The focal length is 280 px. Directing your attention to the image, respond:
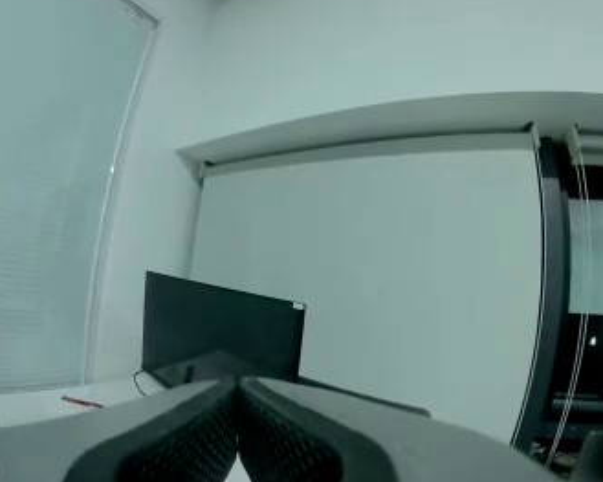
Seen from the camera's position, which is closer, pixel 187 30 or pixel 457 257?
pixel 457 257

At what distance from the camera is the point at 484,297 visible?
76.4cm

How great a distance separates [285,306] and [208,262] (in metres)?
0.67

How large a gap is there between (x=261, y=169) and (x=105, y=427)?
3.704 ft

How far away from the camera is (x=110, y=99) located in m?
0.91

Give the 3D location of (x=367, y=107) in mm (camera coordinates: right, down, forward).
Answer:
(217, -410, 827)

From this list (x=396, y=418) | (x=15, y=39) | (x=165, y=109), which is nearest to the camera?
(x=396, y=418)

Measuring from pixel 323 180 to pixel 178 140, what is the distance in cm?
78.0

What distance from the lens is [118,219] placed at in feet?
3.22

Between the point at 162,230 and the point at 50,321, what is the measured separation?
633 mm

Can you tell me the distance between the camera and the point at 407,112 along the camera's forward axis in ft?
2.73

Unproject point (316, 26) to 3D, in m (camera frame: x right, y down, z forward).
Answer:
(0.101, -0.873, 0.986)

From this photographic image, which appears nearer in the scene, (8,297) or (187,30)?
(8,297)

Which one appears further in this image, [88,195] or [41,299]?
[88,195]

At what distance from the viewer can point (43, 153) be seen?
69.0 cm

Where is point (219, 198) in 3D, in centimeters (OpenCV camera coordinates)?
(-36.1, -18.9, 117.9)

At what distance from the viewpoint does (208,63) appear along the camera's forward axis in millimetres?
1226

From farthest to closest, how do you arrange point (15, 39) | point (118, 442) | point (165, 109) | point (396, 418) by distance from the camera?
point (165, 109) → point (15, 39) → point (396, 418) → point (118, 442)

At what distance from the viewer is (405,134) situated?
0.94 m

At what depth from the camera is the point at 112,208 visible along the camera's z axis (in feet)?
3.14

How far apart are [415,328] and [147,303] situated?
0.93 m

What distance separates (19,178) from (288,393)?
43.74 inches

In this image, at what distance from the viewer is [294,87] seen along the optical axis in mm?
958
